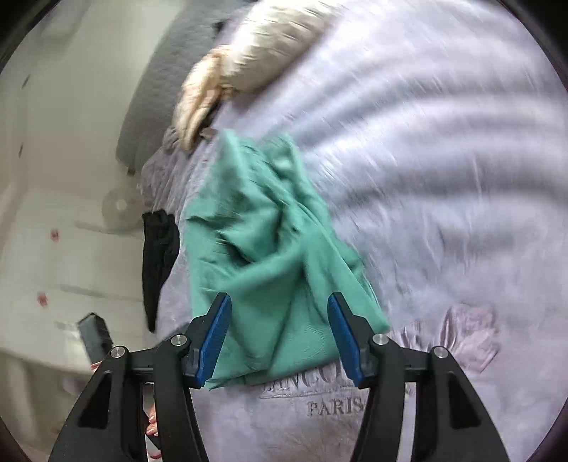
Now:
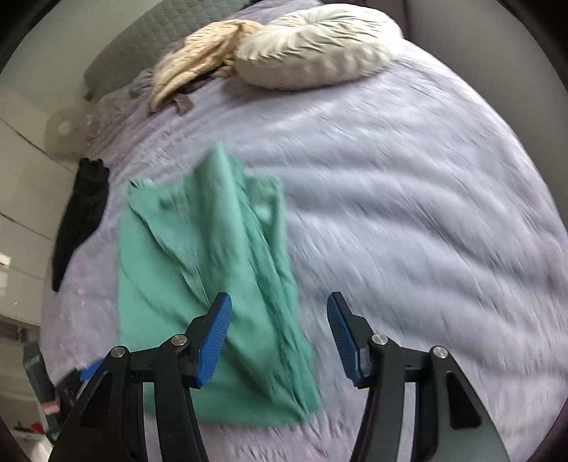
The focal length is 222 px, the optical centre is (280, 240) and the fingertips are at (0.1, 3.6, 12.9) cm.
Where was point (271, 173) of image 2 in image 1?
[280, 134]
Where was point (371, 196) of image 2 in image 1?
[360, 103]
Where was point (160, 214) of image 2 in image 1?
[214, 215]
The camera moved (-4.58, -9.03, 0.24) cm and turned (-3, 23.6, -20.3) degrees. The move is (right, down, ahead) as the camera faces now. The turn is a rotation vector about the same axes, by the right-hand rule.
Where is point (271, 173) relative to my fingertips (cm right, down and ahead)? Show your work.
In image 1: (280, 134)
Lens distortion: too large to triangulate
Estimated depth ≈ 27.2 cm
Right of the camera ≈ -1.2 cm
Down from the camera ≈ -8.6 cm
Offset = (right, down, depth) − fingertips = (-1.2, -8.6, 27.2) − (0.1, 3.6, 12.9) = (-1.3, -12.2, 14.3) cm
Between the fingers? no
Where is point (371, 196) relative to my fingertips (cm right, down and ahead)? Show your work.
In image 1: (360, 103)
Lens distortion: too large to triangulate
Estimated depth ≈ 21.9 cm
Right of the camera ≈ 9.8 cm
Down from the camera ≈ -4.7 cm
Offset = (right, down, depth) − fingertips = (9.8, -4.7, 21.9) − (0.1, 3.6, 12.9) = (9.7, -8.3, 9.0) cm
Between the fingers? no
